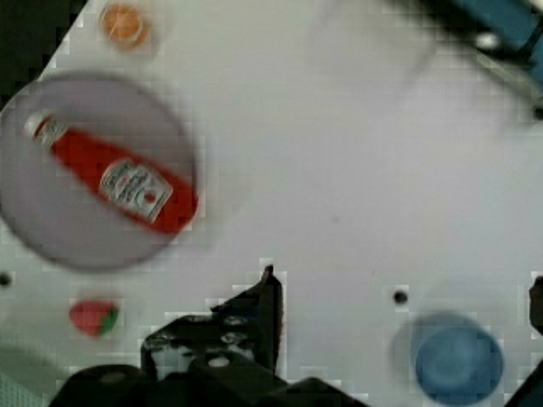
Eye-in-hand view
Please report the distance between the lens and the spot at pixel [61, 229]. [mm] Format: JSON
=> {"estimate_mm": 542}
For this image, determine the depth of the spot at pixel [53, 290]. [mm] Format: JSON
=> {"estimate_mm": 538}
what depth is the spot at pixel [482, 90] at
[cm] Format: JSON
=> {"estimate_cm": 50.9}
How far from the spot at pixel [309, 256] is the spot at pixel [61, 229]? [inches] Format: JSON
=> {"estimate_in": 9.9}
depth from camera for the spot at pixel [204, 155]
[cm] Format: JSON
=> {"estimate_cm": 52.3}
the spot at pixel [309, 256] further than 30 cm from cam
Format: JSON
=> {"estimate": true}
